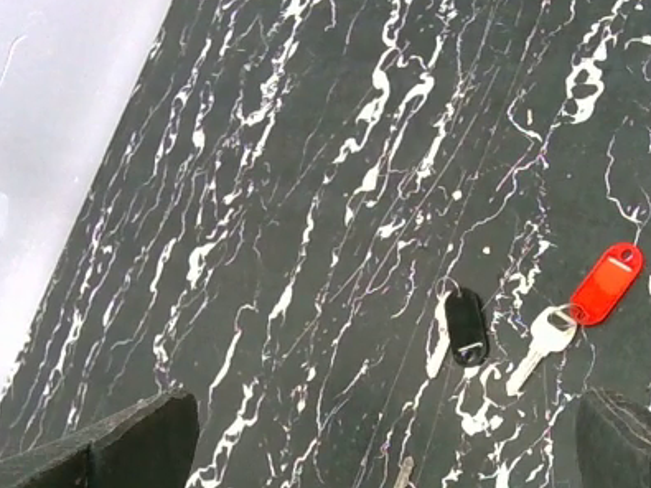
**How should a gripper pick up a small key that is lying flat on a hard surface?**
Grasp it by its thicker plastic tag or pinch its narrow sides gently, without pressing hard into the surface.

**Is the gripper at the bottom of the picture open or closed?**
Open

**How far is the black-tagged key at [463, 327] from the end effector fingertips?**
228 mm

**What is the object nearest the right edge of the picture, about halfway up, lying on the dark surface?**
A red key tag

